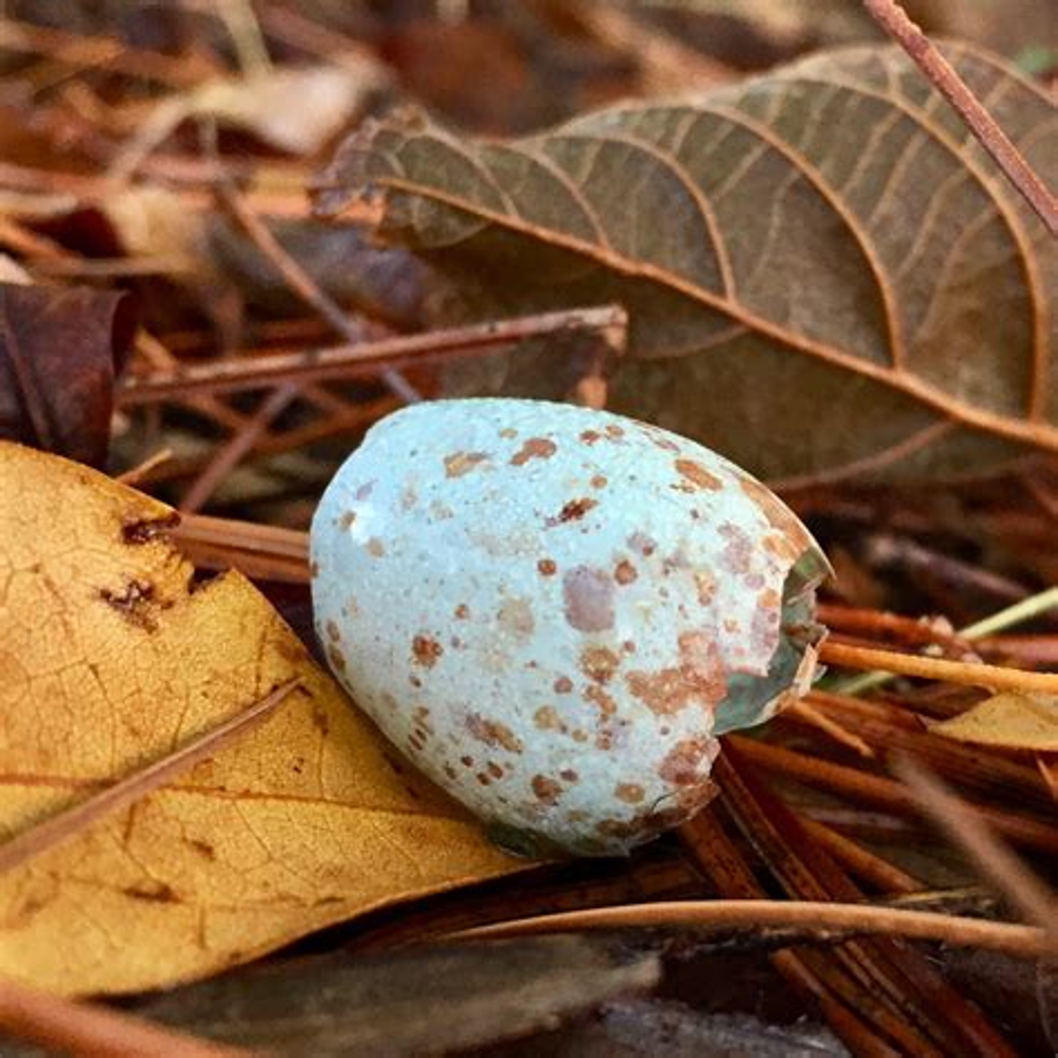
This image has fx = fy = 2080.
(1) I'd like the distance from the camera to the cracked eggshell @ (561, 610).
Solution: 9.4 cm
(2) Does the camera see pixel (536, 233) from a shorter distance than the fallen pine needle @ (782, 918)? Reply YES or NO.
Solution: NO
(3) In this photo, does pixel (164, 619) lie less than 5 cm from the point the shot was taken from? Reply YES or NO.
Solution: NO
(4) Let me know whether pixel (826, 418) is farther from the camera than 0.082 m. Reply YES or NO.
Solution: YES
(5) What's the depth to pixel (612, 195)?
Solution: 12.6 cm
